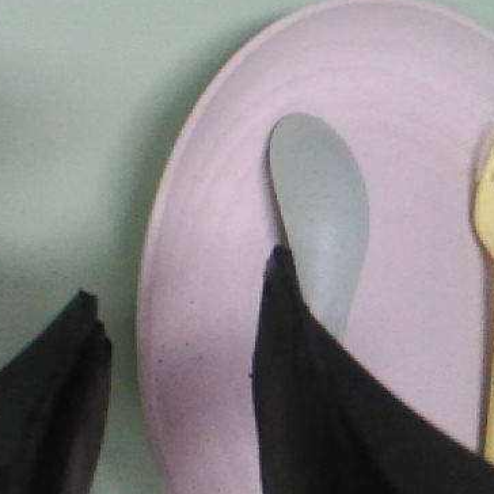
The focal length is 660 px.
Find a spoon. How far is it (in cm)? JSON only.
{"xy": [319, 183], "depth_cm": 20.4}
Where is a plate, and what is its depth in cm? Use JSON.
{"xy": [411, 82], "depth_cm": 24.6}
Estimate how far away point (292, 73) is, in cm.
20.9
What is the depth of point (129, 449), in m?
0.18
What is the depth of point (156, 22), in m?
0.21
